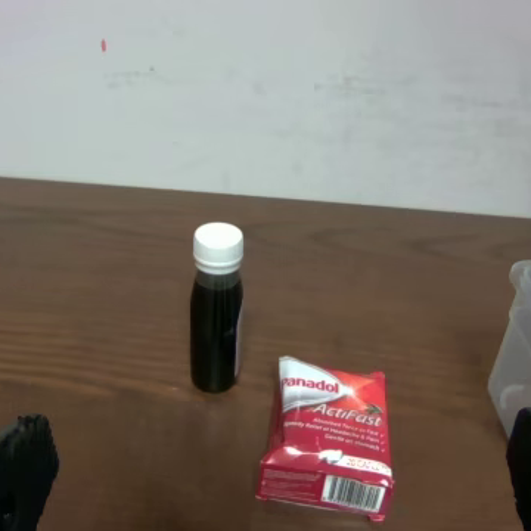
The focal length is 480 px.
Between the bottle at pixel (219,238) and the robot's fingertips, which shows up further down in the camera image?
the robot's fingertips

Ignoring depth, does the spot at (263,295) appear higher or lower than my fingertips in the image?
higher

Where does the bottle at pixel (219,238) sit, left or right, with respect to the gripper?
left

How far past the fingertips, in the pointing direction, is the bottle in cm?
19 centimetres

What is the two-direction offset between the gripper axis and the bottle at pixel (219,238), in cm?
left by 3 centimetres, down by 4 centimetres

